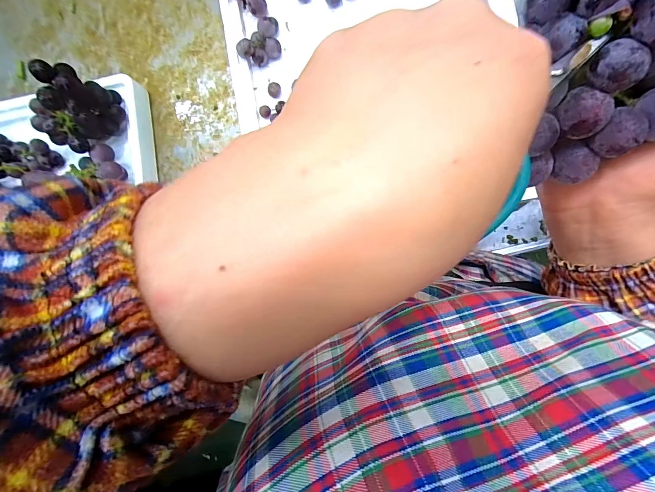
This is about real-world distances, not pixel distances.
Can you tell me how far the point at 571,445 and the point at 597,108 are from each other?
0.154 metres

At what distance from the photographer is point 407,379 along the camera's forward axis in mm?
163

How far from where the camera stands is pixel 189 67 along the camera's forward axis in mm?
503

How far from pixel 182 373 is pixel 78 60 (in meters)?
0.671

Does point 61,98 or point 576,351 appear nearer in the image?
point 576,351

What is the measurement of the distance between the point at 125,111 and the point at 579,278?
1.901 ft

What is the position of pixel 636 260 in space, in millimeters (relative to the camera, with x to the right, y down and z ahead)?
(206, 10, 205)

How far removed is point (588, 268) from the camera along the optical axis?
0.223m

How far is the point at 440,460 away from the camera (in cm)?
13.2

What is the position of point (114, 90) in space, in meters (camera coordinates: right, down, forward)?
(-0.297, -0.217, 0.457)

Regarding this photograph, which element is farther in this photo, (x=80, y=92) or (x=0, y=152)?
(x=0, y=152)

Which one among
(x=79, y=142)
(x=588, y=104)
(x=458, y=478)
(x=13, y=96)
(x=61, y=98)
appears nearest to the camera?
(x=458, y=478)

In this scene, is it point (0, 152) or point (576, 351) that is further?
point (0, 152)

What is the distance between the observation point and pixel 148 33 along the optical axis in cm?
51.2

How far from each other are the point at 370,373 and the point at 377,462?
43 millimetres

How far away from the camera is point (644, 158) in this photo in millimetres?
173

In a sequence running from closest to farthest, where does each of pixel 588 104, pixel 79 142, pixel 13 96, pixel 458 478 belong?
1. pixel 458 478
2. pixel 588 104
3. pixel 79 142
4. pixel 13 96

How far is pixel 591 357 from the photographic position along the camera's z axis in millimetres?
157

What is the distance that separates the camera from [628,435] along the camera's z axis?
0.127m

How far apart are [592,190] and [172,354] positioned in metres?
0.241

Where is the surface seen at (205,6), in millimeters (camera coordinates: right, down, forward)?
(-187, -367, 502)

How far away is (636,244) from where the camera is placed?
200 mm

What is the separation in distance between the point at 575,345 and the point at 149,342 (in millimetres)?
200
